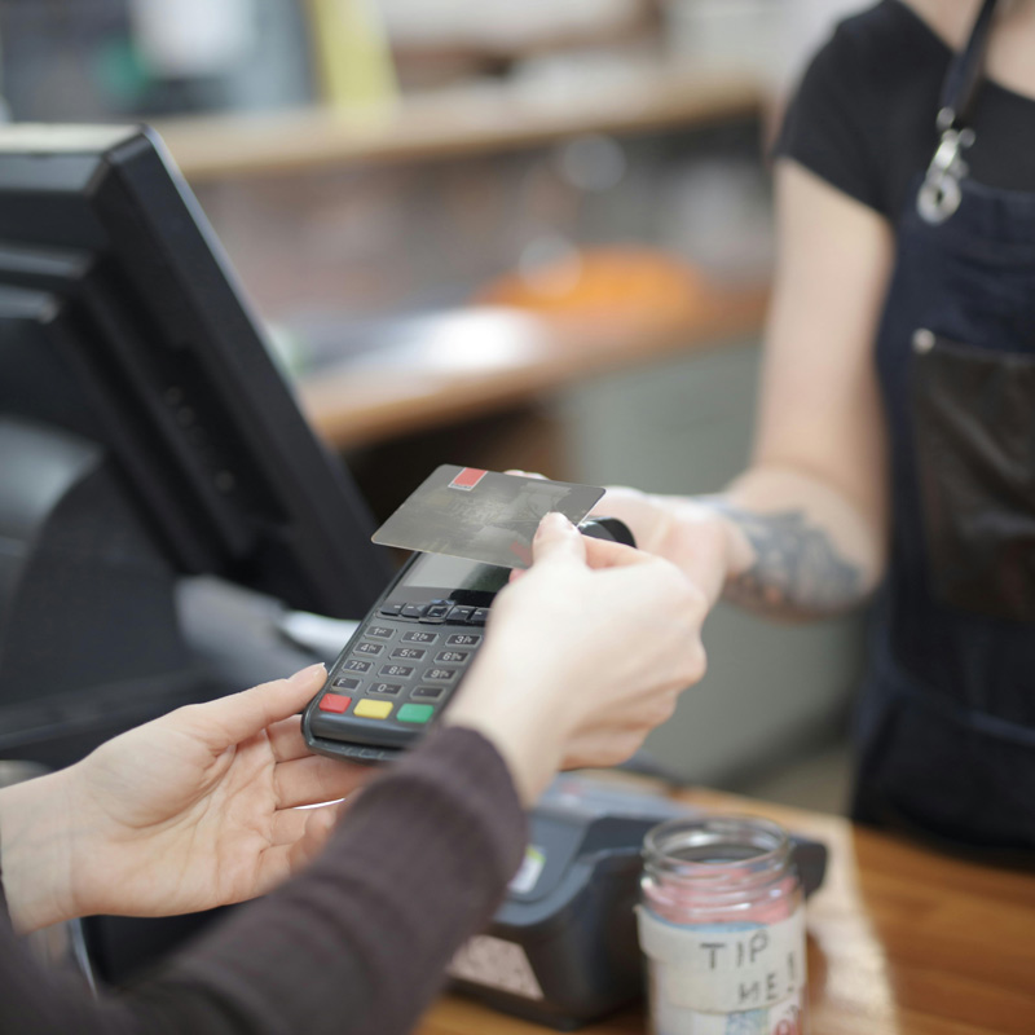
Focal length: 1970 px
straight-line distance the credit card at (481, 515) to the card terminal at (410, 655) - 66 mm
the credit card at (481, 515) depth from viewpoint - 834 mm
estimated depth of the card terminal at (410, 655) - 828 mm
